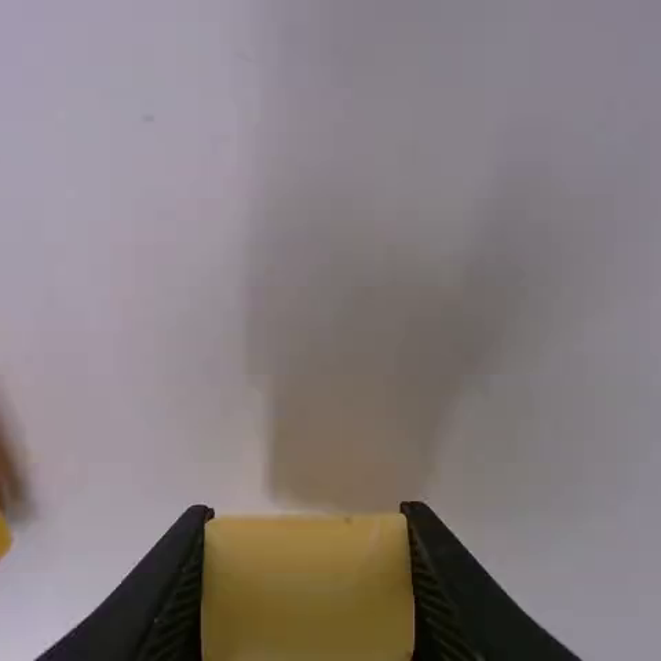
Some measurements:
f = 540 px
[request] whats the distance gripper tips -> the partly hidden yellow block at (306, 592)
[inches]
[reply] 0.6
